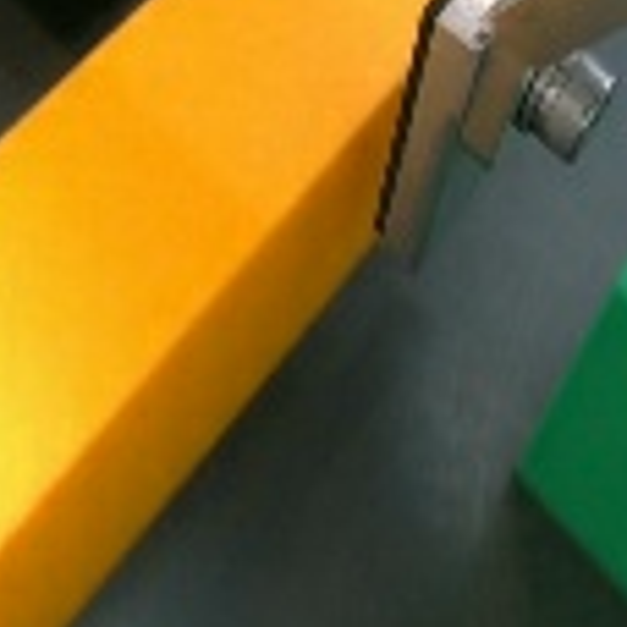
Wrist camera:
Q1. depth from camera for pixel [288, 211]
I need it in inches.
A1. About 4.8 in.

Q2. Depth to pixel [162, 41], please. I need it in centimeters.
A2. 13.1 cm, roughly.

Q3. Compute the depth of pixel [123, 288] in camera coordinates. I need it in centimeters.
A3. Looks like 11.5 cm.

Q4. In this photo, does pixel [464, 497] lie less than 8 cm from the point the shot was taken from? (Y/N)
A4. N

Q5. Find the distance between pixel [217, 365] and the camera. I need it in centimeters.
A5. Maybe 12.9 cm.

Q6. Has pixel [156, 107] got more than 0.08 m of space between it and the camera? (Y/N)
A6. Y

